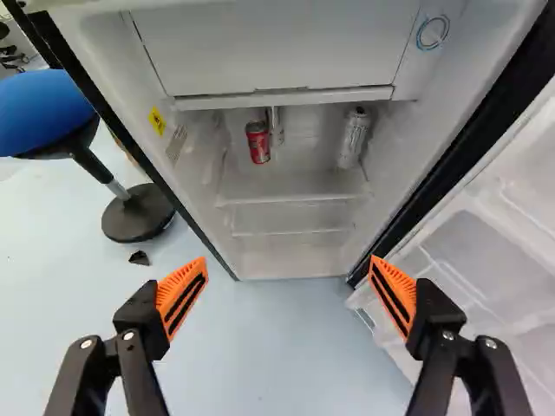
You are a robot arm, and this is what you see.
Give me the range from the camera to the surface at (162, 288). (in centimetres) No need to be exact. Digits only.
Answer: 13
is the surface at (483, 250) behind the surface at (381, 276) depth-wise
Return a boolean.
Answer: True
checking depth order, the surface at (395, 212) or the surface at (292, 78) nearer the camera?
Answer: surface at (292, 78)
